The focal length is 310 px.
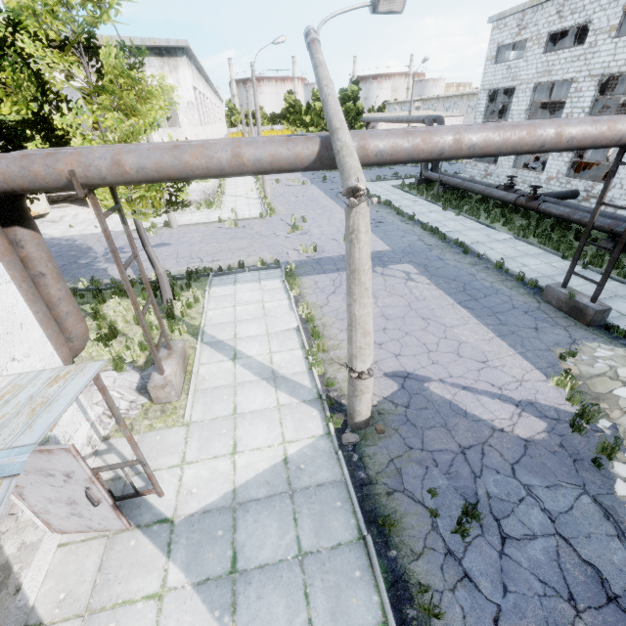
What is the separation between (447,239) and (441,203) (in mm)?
7227

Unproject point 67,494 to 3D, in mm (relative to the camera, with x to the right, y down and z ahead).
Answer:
(-3520, 2606, 4496)

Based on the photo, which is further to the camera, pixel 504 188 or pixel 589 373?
pixel 504 188

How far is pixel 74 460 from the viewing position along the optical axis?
4086mm

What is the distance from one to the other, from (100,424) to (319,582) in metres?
5.38

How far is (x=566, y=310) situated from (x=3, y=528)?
14432mm

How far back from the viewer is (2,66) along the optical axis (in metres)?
7.04

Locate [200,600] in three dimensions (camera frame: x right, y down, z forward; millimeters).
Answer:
(-1586, 4031, 4395)

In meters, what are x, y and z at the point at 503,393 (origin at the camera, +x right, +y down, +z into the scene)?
(4.45, 1.89, 7.32)

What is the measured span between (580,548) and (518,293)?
8.44m

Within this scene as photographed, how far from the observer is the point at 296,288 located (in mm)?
11711

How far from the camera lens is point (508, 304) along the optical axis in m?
10.6

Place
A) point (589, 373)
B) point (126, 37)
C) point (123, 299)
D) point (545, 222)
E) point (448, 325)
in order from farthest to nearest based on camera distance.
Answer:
point (126, 37) → point (545, 222) → point (123, 299) → point (448, 325) → point (589, 373)

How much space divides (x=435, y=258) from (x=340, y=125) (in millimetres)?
10341

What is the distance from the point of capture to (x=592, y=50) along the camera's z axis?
56.2 feet

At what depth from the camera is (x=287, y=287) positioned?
12102mm

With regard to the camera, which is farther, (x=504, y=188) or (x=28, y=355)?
(x=504, y=188)

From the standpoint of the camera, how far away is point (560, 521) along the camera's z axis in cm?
503

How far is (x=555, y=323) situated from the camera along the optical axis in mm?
9594

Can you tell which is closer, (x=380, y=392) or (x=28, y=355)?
(x=28, y=355)

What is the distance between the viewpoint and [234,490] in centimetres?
568

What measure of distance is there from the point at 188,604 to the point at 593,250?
1873cm

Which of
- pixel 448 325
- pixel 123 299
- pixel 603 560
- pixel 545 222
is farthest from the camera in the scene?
pixel 545 222
